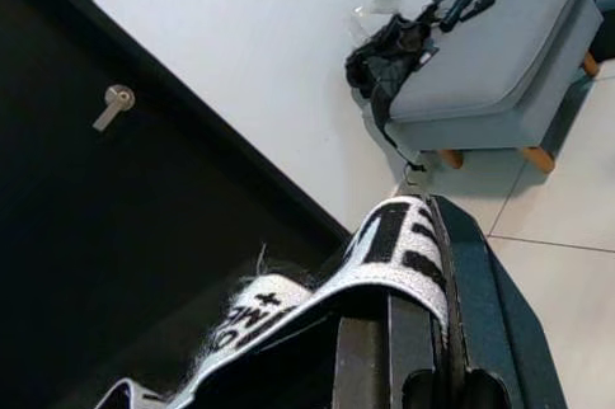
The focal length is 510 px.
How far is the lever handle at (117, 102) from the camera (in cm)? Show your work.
Physical size ≈ 9.6 cm
Edges: (109, 124), (124, 86)
Size in pixels = √((124 - 109)² + (124 - 86)²) = 41 px
Distance = focal length × physical size / size in pixels = 510 × 9.6 / 41 = 119.4 cm
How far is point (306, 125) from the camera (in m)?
1.305
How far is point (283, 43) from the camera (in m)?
1.278
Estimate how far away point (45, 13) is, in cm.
108.8
